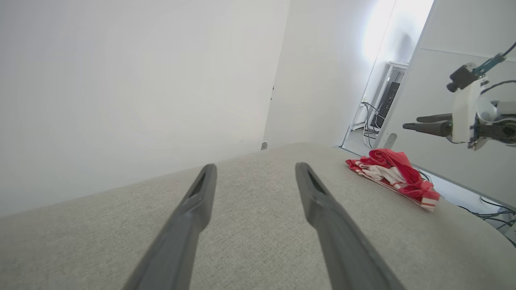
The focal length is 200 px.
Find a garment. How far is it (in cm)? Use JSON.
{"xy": [385, 167], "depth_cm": 39.9}
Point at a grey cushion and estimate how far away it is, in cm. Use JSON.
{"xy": [74, 243], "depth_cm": 18.3}
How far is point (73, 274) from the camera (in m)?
0.155
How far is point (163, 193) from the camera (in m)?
0.272
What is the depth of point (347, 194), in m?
0.340
